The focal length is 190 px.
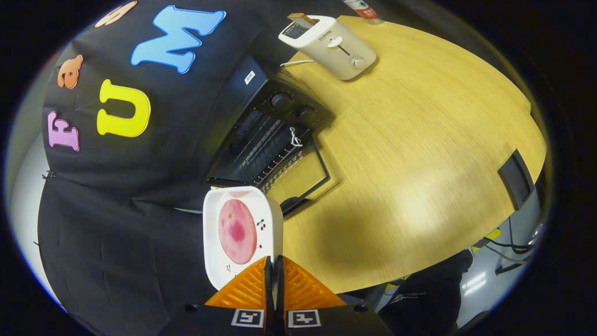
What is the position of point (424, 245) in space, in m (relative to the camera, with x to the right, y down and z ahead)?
(0.188, 0.119, 0.203)

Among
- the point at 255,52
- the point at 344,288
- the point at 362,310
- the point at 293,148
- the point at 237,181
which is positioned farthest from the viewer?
the point at 255,52

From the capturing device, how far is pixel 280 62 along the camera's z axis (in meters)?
0.65

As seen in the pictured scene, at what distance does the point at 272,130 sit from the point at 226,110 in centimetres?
14.9

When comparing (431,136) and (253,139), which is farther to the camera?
(253,139)

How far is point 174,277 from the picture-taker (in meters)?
0.68

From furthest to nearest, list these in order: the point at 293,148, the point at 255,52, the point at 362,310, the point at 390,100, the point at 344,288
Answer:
the point at 255,52 → the point at 293,148 → the point at 390,100 → the point at 344,288 → the point at 362,310

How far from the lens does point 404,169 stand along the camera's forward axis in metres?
0.27

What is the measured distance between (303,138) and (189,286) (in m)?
1.07

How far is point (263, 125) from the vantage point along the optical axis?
0.52m

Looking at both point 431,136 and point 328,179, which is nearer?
point 431,136

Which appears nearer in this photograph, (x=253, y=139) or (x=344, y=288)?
(x=344, y=288)

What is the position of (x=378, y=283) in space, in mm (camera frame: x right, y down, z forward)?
(139, 208, 228)

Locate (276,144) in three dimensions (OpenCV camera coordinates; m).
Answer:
(-0.054, -0.070, 0.470)

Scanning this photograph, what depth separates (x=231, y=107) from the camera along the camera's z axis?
1.151 feet

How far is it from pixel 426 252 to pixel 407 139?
0.674 ft

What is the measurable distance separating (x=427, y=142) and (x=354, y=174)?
15.4 cm

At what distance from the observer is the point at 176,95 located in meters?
0.59

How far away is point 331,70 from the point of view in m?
0.36

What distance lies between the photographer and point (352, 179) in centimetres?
34.0

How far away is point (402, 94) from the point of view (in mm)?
294

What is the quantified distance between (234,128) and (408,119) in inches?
12.46

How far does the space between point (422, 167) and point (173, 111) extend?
2.820 feet
